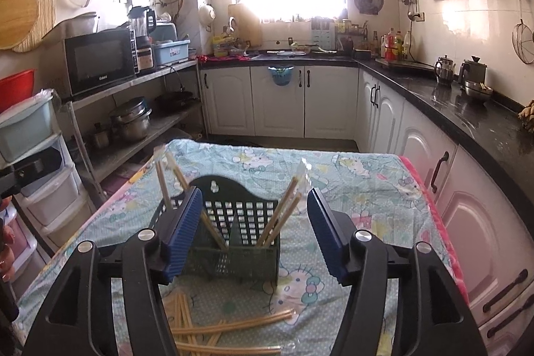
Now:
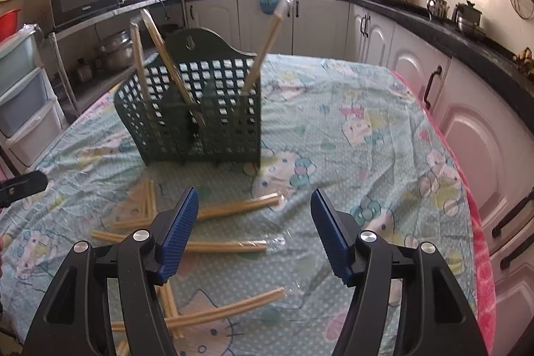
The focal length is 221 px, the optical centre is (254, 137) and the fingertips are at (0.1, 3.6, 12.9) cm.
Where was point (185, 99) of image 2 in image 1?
[212, 234]
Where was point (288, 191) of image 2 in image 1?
[300, 307]
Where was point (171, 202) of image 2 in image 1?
[202, 314]
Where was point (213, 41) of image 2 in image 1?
[236, 186]
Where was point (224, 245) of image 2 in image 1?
[247, 349]
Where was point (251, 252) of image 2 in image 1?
[269, 354]
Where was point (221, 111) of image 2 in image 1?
[243, 242]
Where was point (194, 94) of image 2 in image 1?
[219, 224]
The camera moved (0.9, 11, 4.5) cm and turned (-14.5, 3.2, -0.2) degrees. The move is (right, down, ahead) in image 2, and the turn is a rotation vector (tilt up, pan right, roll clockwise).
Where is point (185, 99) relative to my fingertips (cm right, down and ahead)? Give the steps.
Match in image 1: (212, 234)
Lens distortion: too large to triangulate
Depth by eye ≈ 26.8 cm
Right of the camera ≈ -8.7 cm
Down from the camera ≈ -4.8 cm
Offset = (right, down, depth) - fingertips = (-8.7, -4.8, 26.8) - (0.1, 3.6, 12.9) = (-8.8, -8.4, 13.9) cm
Would closing now pinch that exact spot? no
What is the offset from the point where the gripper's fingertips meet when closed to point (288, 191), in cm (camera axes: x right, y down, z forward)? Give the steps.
Match in image 1: (300, 307)
Lens distortion: too large to triangulate
Depth by eye ≈ 24.8 cm
Right of the camera = (x - centre x) × depth / focal length = (288 - 254) × 24.8 / 221 = 3.8 cm
Down from the camera = (y - centre y) × depth / focal length = (191 - 137) × 24.8 / 221 = 6.1 cm
Offset = (right, down, depth) - fingertips = (3.8, 6.1, 24.8) - (0.1, 3.6, 12.9) = (3.7, 2.5, 11.9) cm
Would closing now pinch that exact spot? no
